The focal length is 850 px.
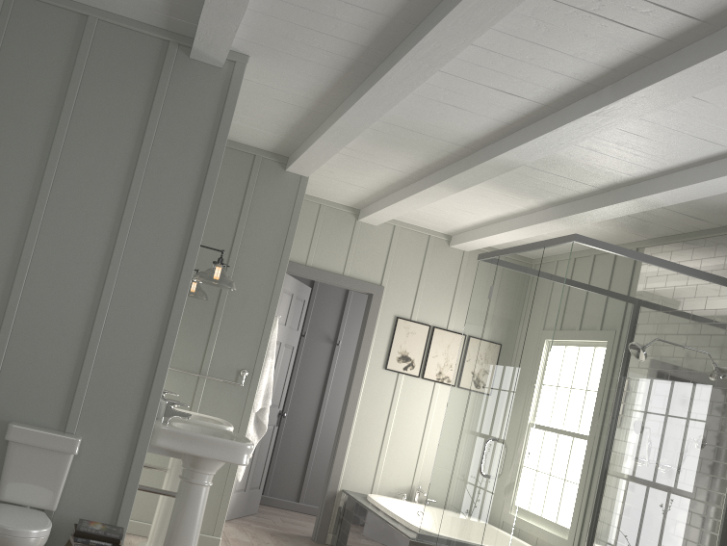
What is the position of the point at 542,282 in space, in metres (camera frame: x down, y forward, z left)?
(0.05, 4.78, -0.98)

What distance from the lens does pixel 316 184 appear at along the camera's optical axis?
671 cm

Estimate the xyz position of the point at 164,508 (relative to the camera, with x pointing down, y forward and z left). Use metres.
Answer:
(1.44, 5.09, 1.21)

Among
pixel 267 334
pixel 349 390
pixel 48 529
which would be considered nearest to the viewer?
pixel 48 529

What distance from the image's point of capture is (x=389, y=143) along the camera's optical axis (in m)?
5.19

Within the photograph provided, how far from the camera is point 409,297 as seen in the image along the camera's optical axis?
289 inches

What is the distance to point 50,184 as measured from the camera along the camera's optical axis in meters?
3.93

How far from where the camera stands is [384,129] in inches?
194

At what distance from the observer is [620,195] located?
502 cm

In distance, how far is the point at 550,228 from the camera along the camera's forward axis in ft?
19.7

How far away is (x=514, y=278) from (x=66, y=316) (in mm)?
2598

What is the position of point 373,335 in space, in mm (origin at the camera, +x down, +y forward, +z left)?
(530, 7214, -78)

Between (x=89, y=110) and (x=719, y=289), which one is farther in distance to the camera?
(x=719, y=289)

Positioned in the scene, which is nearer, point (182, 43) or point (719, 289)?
point (182, 43)

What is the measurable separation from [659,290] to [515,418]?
3.39ft

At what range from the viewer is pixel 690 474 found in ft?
15.3

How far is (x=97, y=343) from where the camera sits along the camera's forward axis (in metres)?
3.94

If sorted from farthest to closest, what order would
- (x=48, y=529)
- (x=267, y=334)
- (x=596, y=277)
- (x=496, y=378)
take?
(x=267, y=334), (x=496, y=378), (x=596, y=277), (x=48, y=529)

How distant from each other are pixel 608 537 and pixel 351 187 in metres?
3.17

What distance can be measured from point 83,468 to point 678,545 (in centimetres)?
311

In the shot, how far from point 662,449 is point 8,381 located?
335 centimetres

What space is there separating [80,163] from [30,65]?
0.52 metres

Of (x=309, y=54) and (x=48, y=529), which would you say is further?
(x=309, y=54)
